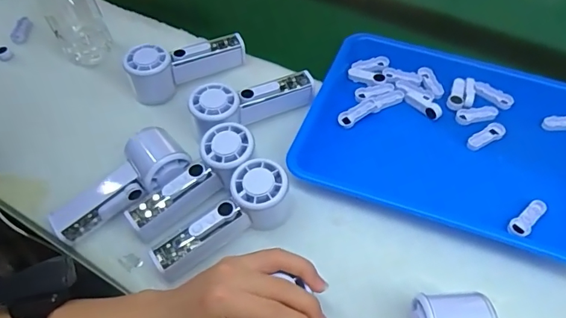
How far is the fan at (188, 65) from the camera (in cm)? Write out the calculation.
Edge pixels: (124, 70), (245, 56)
Physical size: about 15.9 cm
Size in the image = sqrt((245 - 124)^2 + (70 - 56)^2) = 122 px
Focal length: about 450 px
Depth = focal length * physical size / size in the image = 450 * 15.9 / 122 = 58.6 cm
